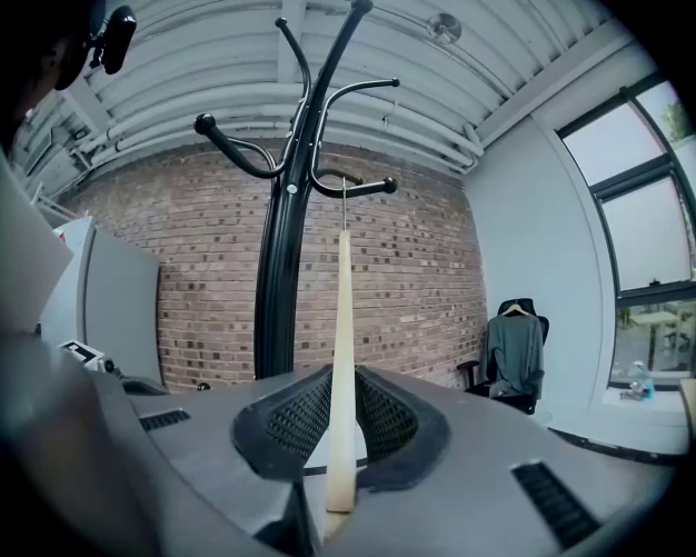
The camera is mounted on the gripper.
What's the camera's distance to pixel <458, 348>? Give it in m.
It's about 1.246 m away.
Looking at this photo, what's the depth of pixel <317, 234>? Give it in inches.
40.9 in from the camera.
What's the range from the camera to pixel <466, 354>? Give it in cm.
Close to 126.6 cm.
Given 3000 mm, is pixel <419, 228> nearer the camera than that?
yes
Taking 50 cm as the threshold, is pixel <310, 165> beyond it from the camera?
no
